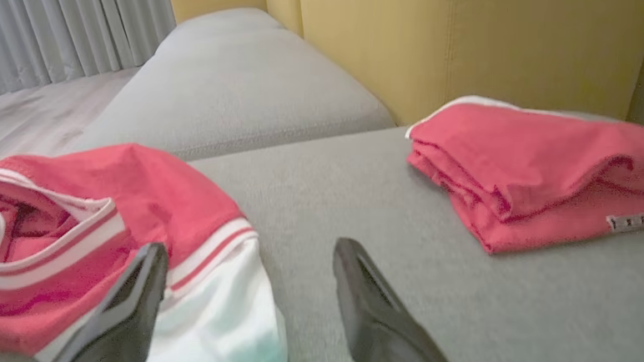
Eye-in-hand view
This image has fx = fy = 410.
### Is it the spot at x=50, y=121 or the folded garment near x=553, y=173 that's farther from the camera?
the spot at x=50, y=121

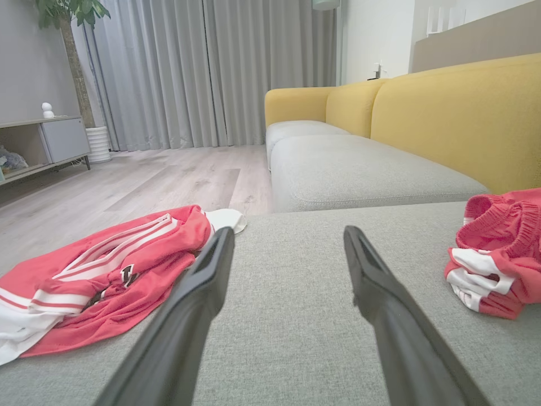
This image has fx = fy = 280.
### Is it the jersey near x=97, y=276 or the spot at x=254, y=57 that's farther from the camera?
the spot at x=254, y=57

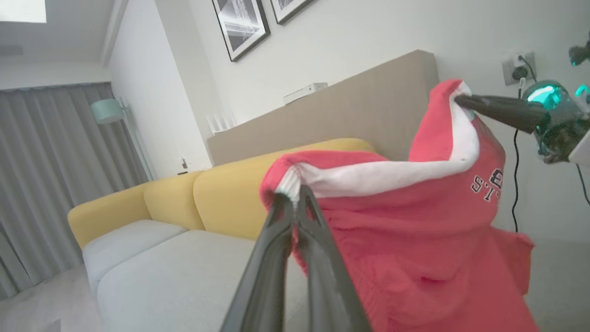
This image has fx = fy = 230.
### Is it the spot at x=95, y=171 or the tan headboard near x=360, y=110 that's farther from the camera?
the spot at x=95, y=171

